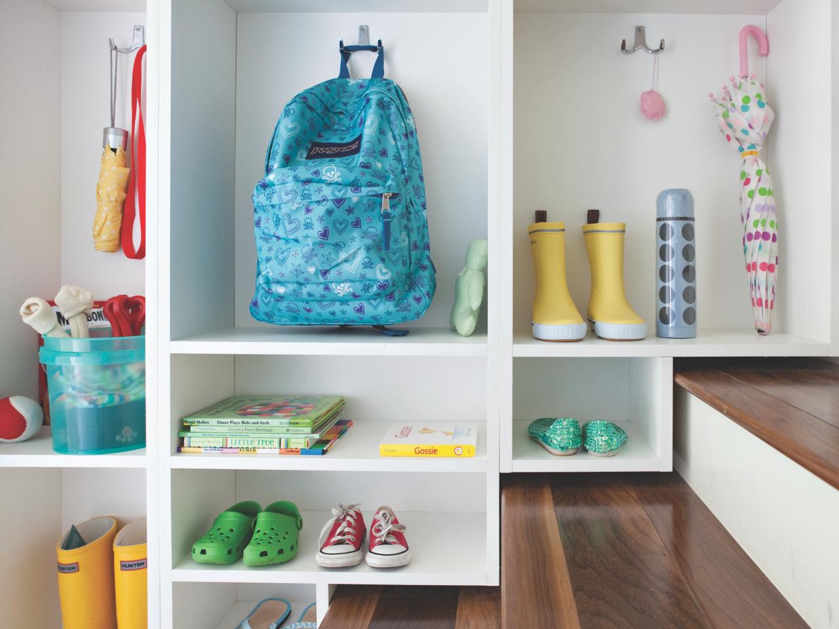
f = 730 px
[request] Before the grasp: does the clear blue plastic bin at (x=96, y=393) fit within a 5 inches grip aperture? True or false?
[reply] False
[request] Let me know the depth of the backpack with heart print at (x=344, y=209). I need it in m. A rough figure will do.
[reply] I'd estimate 1.15 meters.
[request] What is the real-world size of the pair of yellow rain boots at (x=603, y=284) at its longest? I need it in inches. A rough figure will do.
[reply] I'd say 9 inches.
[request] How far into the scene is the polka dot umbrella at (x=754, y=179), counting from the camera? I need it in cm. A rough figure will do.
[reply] Approximately 122 centimeters.
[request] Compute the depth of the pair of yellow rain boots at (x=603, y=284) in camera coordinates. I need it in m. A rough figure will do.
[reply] 1.22 meters.
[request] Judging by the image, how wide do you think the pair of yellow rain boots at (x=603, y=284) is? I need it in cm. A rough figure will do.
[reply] Probably around 16 centimeters.
